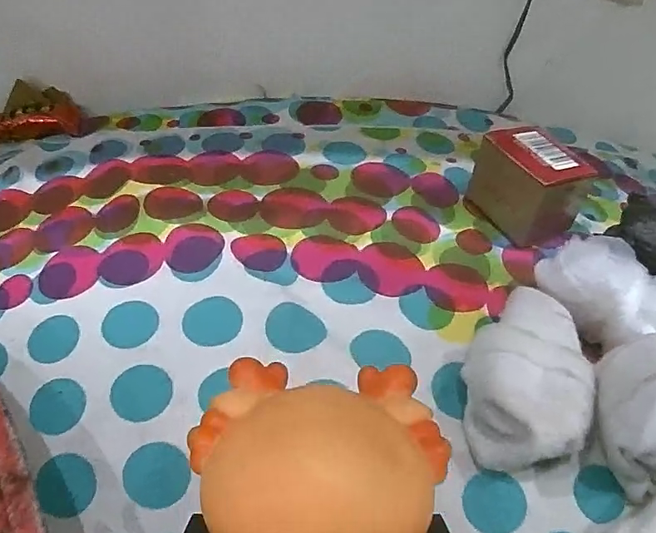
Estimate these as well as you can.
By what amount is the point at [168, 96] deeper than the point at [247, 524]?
About 0.242m.
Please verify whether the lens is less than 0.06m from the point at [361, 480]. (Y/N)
N.
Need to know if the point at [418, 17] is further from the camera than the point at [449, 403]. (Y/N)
Y.
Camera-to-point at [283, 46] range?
0.310m, roughly.
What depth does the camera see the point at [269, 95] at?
It's 0.336m away.
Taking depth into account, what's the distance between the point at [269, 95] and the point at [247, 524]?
About 0.302m apart.
